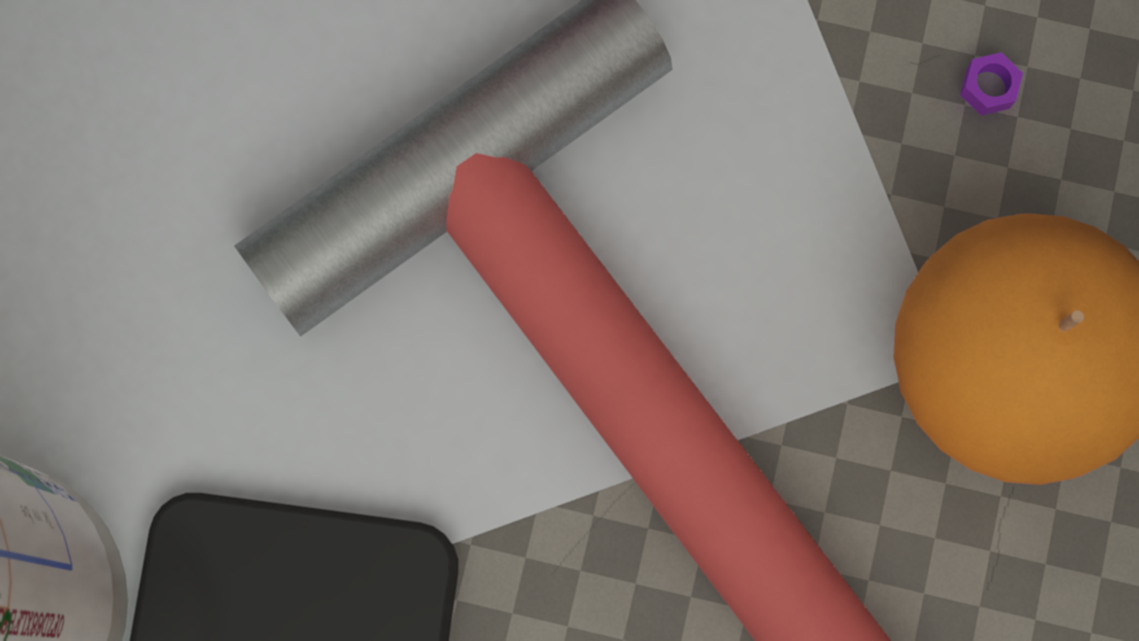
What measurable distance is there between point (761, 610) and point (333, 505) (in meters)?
0.105

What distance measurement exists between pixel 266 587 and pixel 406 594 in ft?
0.106

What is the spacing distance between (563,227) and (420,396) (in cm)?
5.5

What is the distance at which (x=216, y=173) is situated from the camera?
45.1 cm

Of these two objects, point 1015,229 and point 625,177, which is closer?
point 1015,229

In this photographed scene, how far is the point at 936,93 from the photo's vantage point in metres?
0.457

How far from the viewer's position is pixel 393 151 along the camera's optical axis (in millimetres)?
427

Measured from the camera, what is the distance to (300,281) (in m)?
0.421

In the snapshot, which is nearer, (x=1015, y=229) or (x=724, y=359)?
(x=1015, y=229)

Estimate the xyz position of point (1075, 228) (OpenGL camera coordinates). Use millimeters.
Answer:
(111, 20, -402)

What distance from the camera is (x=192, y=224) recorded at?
0.449 m

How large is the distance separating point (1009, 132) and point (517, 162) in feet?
0.406

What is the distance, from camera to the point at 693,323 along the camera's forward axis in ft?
1.459

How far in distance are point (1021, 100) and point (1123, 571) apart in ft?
0.387

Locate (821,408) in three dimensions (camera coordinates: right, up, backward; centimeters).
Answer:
(6.1, -2.1, -44.1)

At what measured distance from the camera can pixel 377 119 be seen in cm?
45.4

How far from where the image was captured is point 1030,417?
15.34 inches

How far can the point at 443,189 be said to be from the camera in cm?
42.6

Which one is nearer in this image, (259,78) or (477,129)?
(477,129)

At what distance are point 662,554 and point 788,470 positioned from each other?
36 millimetres

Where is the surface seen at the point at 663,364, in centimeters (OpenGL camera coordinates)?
(2.2, -1.0, -42.0)
